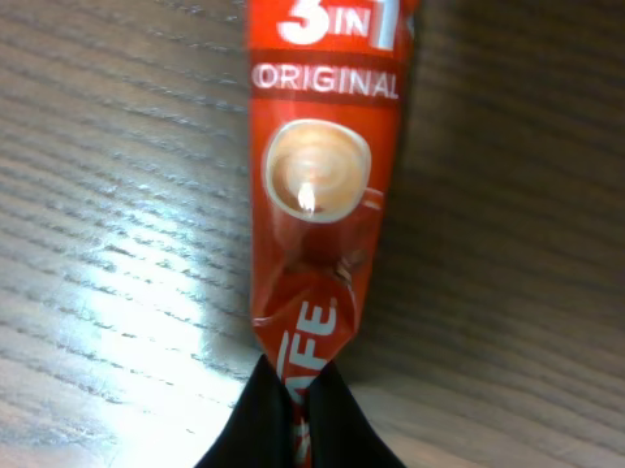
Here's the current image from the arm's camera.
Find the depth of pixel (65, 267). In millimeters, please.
About 90 mm.
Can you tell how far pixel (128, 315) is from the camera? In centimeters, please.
About 9.3 cm.
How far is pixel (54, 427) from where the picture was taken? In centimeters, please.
About 10.1 cm.
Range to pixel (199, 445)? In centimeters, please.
About 10.2 cm.
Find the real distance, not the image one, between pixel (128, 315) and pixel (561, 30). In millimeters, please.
About 105 mm.
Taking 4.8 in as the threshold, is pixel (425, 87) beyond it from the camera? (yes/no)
No.
